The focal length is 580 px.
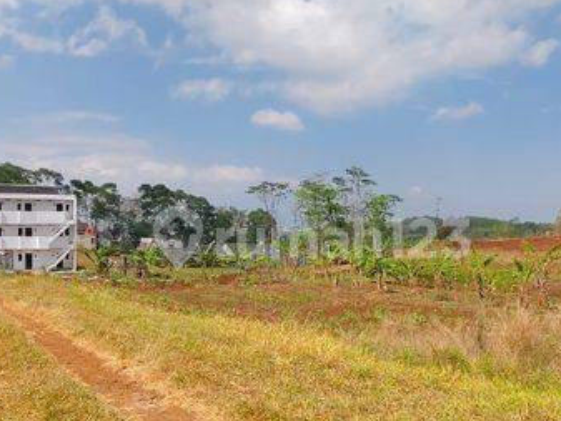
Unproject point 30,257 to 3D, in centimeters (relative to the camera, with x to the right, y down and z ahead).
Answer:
(-1790, 344, 4276)

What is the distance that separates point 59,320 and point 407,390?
7.74 m

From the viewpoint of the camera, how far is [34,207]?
1710 inches

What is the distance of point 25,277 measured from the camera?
82.8ft

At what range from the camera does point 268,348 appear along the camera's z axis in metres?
7.79

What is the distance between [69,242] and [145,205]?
9306 mm

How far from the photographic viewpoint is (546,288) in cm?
2241

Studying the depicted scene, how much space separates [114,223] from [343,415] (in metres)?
50.1

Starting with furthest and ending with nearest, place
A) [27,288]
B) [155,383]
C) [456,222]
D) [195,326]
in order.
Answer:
[456,222] → [27,288] → [195,326] → [155,383]

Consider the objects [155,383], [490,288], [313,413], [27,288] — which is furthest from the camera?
[490,288]

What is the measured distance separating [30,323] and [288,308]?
280 inches

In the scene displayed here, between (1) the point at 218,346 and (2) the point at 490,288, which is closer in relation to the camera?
(1) the point at 218,346

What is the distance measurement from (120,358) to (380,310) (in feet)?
28.7

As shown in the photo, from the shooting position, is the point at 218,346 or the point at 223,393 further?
the point at 218,346

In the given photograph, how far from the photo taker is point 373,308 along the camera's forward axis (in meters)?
16.4

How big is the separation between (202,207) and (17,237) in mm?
17027

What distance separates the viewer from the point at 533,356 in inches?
311

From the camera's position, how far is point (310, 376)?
21.0 ft

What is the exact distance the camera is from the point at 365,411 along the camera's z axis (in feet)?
17.3

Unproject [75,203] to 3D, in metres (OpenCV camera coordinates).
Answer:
(-15.18, -0.41, 44.27)

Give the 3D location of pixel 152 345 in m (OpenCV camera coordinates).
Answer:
(-1.73, 1.85, 7.93)

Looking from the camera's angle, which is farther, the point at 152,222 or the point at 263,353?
the point at 152,222

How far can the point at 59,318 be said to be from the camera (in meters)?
11.5
